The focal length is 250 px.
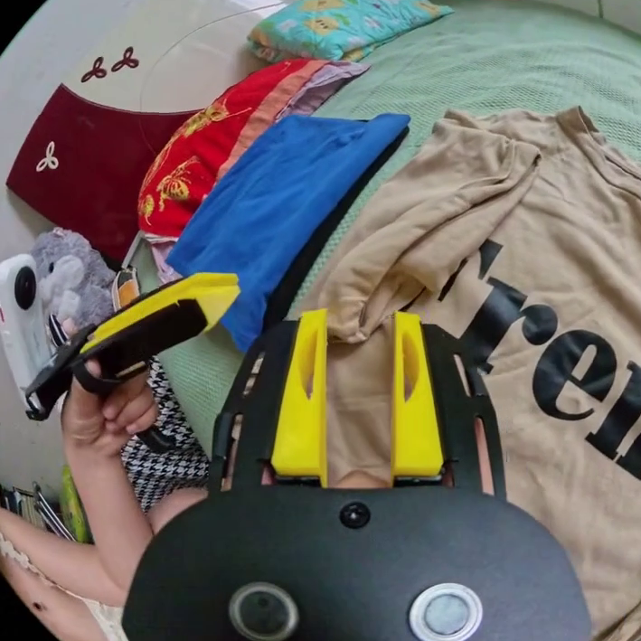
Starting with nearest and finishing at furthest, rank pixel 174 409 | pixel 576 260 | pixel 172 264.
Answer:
pixel 576 260, pixel 172 264, pixel 174 409

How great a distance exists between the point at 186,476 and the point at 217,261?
29.22 inches

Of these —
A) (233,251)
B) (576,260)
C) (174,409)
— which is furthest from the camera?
(174,409)

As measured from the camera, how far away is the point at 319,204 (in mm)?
229

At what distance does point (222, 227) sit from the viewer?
302mm

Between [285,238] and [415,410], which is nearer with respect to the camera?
[415,410]

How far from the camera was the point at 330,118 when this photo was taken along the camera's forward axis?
28.8 centimetres

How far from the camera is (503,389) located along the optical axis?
126mm

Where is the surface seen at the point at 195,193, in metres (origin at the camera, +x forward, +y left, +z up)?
(0.409, 0.237, 0.229)

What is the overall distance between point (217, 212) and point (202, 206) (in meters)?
0.034

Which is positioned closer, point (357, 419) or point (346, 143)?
point (357, 419)

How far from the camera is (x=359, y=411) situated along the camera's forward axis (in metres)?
0.178

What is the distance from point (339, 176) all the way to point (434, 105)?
0.620 ft

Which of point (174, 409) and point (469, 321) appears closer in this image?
point (469, 321)

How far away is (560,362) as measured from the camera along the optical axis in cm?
10.7

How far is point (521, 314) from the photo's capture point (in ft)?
0.420

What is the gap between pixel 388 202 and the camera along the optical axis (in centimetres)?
19.4

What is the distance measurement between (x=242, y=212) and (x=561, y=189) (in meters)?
0.328

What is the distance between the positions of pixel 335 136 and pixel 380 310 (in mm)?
248

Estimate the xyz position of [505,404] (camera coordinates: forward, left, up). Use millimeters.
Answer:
(122, -113, -53)

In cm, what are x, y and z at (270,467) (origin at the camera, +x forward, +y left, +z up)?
(6.4, 1.5, -4.1)

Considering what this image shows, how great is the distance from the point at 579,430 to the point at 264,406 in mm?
178

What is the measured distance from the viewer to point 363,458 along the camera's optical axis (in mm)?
170
